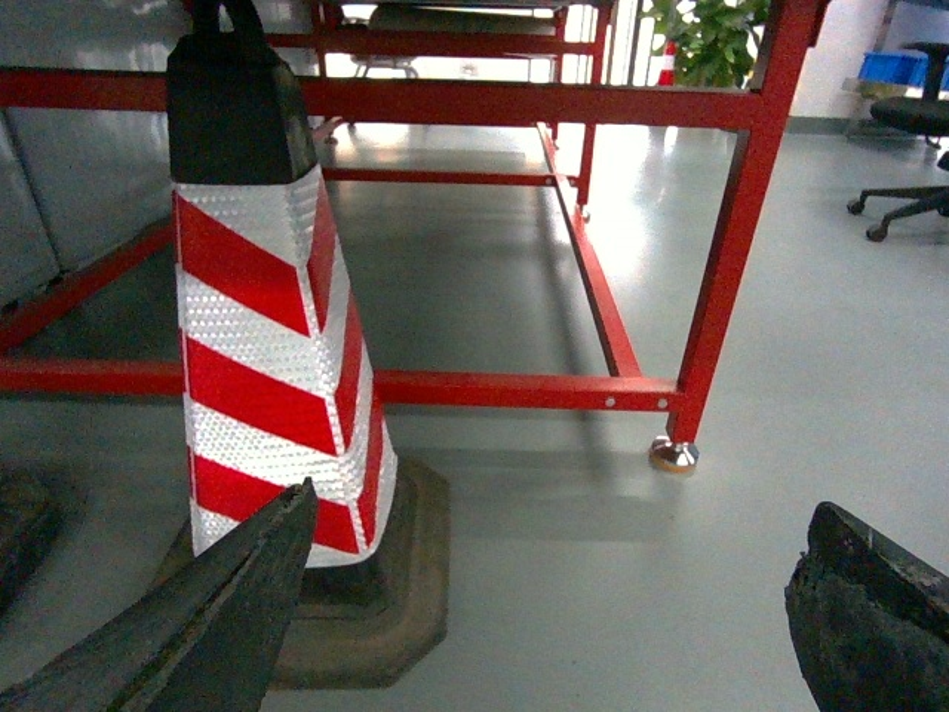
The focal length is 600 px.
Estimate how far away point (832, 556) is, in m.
0.089
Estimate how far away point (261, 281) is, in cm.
52.8
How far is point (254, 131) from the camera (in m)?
0.484
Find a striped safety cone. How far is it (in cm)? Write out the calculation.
Position in the image: (282, 404)
Edge pixels: (178, 289), (347, 279)
Span in the image = sqrt((347 - 178)**2 + (289 - 279)**2) = 169 px
True span ~ 16.2 cm
Depth = focal length * true span / span in the image = 600 * 16.2 / 169 = 57.5 cm
